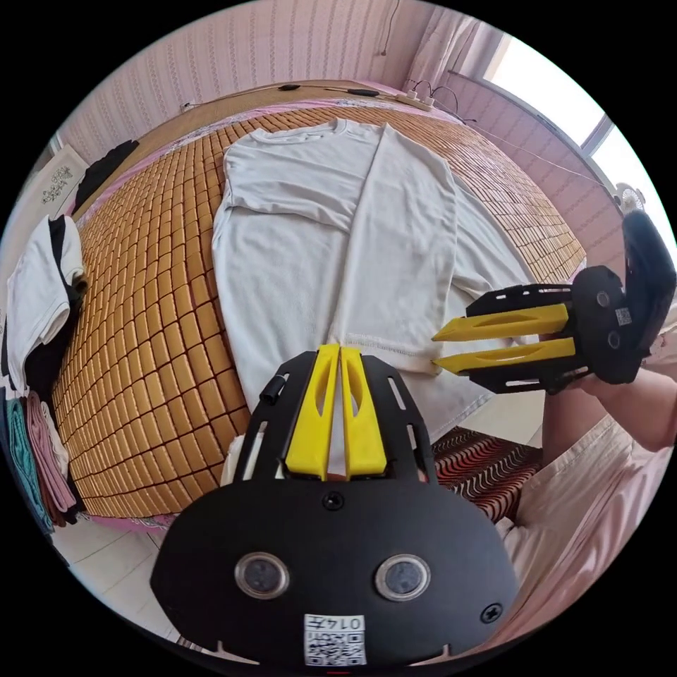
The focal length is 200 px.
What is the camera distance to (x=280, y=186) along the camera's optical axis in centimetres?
22.7

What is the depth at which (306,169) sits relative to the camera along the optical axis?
0.241 m

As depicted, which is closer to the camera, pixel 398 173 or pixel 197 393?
pixel 197 393

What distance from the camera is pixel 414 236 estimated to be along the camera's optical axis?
22.2 cm

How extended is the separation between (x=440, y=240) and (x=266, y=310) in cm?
23.6

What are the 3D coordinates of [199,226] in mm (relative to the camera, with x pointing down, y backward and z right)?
(-166, -206, -198)

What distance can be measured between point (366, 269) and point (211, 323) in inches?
6.88

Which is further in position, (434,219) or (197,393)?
(434,219)

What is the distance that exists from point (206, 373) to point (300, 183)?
28.4 cm

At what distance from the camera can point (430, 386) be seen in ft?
0.617

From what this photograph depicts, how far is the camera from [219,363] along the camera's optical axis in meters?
0.173

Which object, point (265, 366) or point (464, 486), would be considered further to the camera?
point (464, 486)

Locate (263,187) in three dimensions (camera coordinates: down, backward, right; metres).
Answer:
(-0.233, -0.225, -0.114)

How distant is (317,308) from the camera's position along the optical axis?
191 mm

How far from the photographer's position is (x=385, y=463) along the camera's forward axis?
0.061 m

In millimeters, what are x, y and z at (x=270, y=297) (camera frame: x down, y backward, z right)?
(-47, -189, -70)

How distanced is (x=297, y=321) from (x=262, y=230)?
129mm

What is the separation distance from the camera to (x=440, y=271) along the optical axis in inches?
8.46

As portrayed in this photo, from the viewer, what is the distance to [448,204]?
0.820 feet

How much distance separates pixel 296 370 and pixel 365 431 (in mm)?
46

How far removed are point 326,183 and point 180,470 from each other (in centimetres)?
40.9
